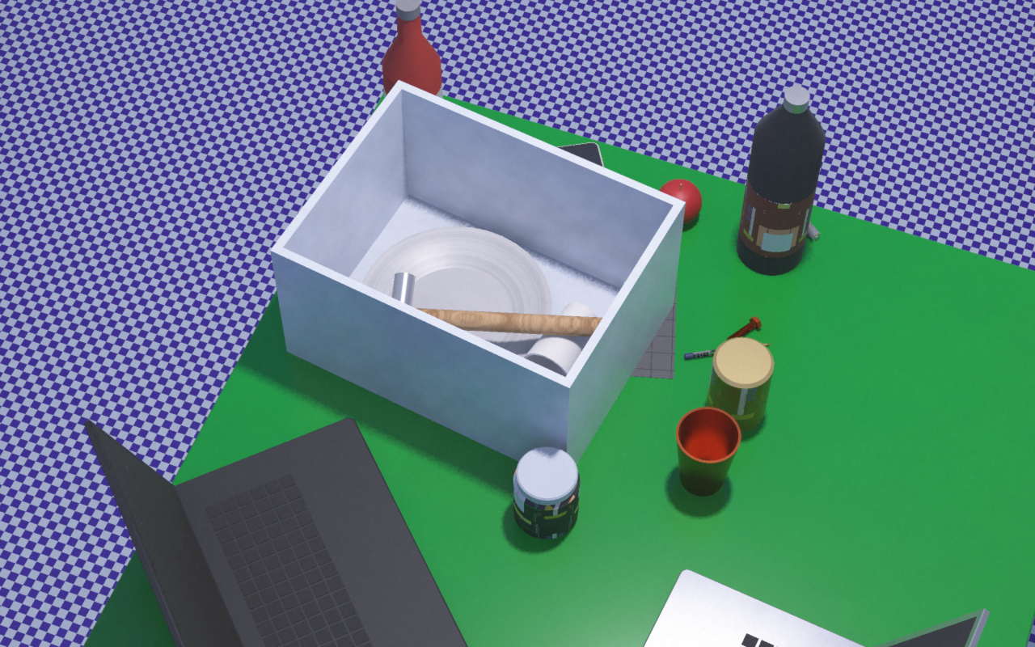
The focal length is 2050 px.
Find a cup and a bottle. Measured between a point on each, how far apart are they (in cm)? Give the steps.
Cup: at (706, 449), depth ≈ 250.7 cm
Bottle: at (780, 186), depth ≈ 252.3 cm
Offset across the image ≈ 33.5 cm
Depth offset = 252.3 - 250.7 = 1.6 cm
Straight-line distance = sqrt(offset across the image^2 + depth offset^2) = sqrt(33.5^2 + 1.6^2) = 33.5 cm
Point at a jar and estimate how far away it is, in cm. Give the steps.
Position in the image: (546, 492)
Edges: (547, 446), (547, 539)
Apparent size = 539 - 446 = 93 px
Real size ≈ 11.4 cm
Depth = focal length * real size / apparent size = 2050 * 11.4 / 93 = 251.3 cm
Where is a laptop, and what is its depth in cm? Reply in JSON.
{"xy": [280, 548], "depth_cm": 244.2}
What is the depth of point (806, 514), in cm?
248.4
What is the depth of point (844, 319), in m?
2.643
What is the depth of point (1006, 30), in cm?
407.5
